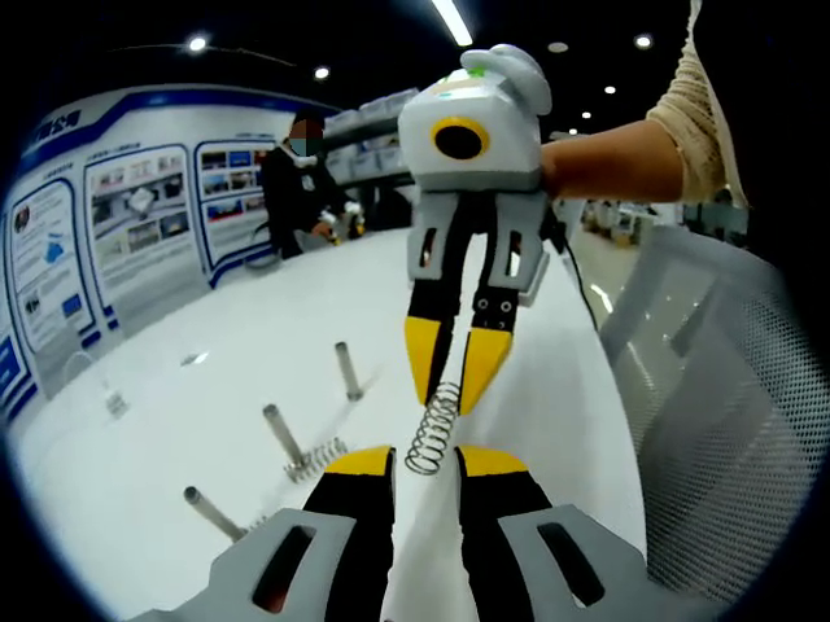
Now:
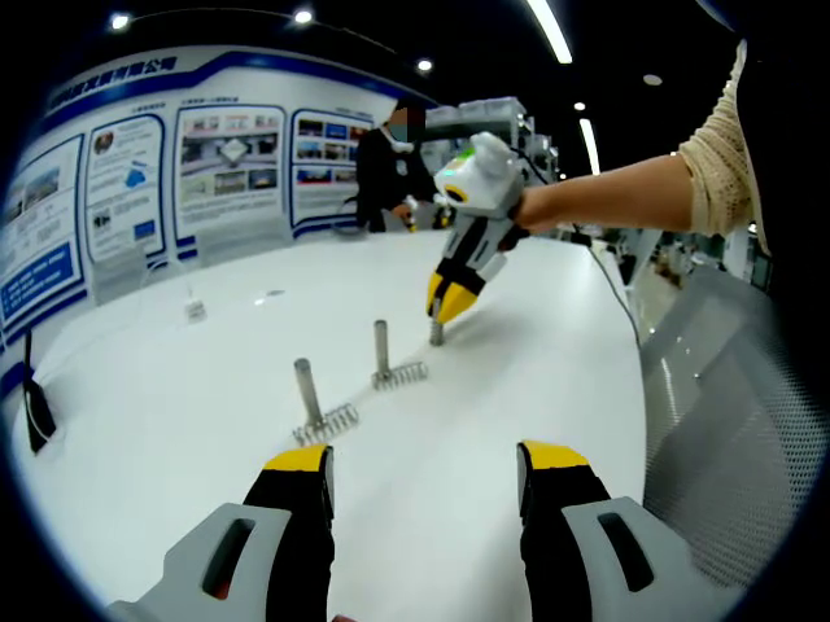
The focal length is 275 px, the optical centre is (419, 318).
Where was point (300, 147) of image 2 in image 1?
[206, 182]
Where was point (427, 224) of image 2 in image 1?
[345, 236]
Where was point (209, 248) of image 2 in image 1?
[131, 313]
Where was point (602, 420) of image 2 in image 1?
[579, 452]
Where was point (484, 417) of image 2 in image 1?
[429, 494]
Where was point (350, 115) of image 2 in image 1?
[252, 139]
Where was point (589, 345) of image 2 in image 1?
[541, 347]
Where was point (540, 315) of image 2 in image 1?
hidden
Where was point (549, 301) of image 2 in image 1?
hidden
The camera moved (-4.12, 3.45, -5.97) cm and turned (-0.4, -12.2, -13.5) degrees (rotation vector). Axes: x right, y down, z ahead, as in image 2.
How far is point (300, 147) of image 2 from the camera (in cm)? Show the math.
In image 1: (206, 182)
Lens distortion: too large to triangulate
Estimated depth ~ 184.4 cm
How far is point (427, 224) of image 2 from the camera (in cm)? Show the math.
In image 1: (345, 236)
Lens distortion: small
Corrected for the turn = (345, 236) rotated by (0.4, 12.2, 13.5) degrees = (425, 228)
Parallax in y = 228 - 224 = 4 px, too small to triangulate
Estimated depth ~ 153.9 cm
